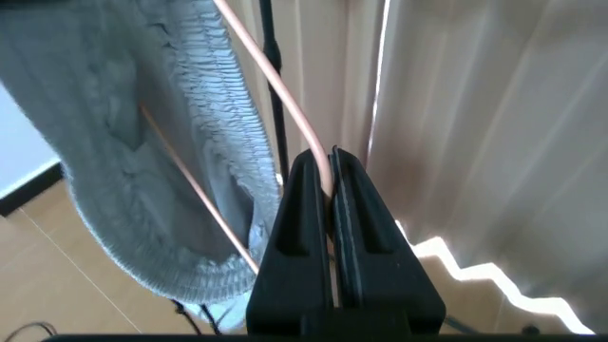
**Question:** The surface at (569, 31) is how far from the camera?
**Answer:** 50.4 cm

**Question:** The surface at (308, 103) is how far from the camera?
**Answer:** 89.3 cm

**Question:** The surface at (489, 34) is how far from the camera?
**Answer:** 55.0 cm

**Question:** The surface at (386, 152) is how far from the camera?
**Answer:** 88.2 cm

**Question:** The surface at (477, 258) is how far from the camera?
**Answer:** 102.6 cm

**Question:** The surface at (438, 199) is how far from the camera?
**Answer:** 92.7 cm

